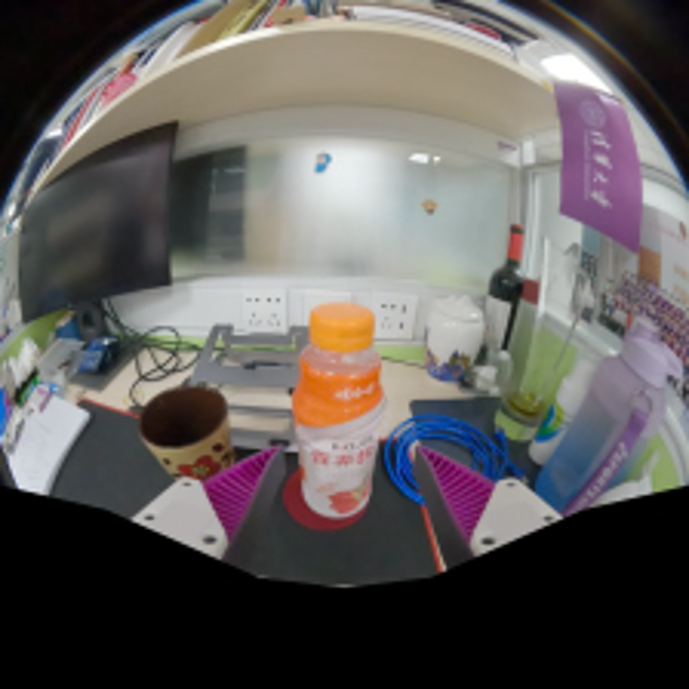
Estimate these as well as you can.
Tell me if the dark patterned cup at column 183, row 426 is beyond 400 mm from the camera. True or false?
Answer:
false
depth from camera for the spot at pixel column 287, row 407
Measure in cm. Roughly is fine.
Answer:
37 cm
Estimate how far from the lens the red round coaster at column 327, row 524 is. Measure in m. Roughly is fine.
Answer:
0.21 m
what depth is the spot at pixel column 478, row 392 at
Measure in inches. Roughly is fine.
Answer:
16 in
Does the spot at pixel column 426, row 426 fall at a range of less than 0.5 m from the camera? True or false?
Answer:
true
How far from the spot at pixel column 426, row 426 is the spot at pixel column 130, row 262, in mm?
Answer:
569 mm
